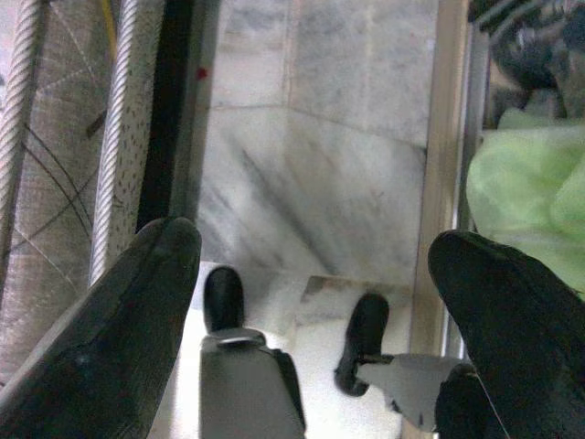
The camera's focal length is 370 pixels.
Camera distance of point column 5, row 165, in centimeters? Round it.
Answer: 22
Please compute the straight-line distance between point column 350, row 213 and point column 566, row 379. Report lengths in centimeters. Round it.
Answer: 66
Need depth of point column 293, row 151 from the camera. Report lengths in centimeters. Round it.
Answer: 70
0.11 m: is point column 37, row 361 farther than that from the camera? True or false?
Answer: false
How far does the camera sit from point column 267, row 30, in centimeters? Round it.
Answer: 69
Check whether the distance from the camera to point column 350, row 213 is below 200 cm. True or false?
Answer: true
